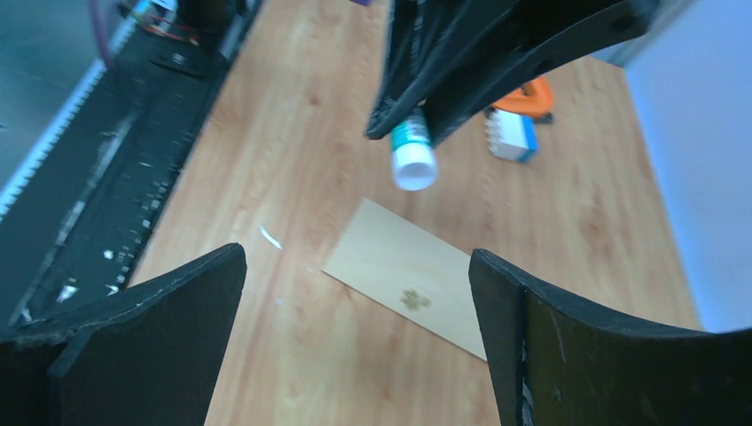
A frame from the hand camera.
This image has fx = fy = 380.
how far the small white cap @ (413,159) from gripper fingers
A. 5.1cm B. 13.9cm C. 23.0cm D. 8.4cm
A
